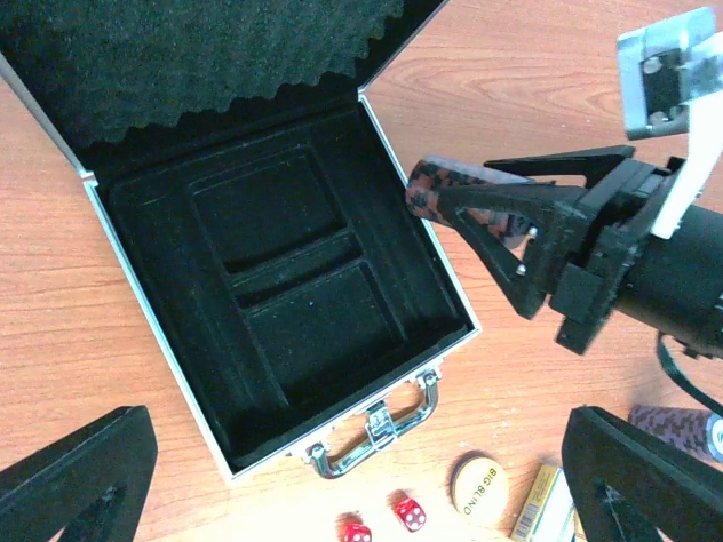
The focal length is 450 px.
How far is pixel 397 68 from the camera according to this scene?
40.3 centimetres

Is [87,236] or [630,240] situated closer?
[630,240]

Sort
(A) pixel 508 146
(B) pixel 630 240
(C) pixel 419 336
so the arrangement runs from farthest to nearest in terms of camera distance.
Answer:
(A) pixel 508 146 → (C) pixel 419 336 → (B) pixel 630 240

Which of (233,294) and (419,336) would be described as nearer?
(233,294)

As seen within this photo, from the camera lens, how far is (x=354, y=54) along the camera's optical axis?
302 millimetres

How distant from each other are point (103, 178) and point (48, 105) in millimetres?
85

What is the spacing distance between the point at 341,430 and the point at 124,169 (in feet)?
0.743

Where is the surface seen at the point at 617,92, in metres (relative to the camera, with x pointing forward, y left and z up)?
(0.492, -0.282, 0.197)

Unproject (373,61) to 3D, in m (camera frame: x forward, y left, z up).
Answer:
(0.304, -0.008, 0.143)

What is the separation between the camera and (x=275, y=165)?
1.093ft

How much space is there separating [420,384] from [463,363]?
62mm

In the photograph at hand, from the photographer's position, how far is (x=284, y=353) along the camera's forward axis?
1.016ft

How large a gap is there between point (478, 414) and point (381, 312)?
11.8 cm

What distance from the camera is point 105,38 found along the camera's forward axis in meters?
0.178

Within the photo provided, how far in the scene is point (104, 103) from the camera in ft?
0.737

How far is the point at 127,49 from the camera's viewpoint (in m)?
0.192

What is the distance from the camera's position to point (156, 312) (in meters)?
0.270

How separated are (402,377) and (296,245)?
0.399 feet

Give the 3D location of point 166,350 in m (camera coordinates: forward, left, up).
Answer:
(0.265, 0.117, -0.048)

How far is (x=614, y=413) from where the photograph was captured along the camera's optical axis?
0.405 m

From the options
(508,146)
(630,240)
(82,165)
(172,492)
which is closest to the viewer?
(630,240)

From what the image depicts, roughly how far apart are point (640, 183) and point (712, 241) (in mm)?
37
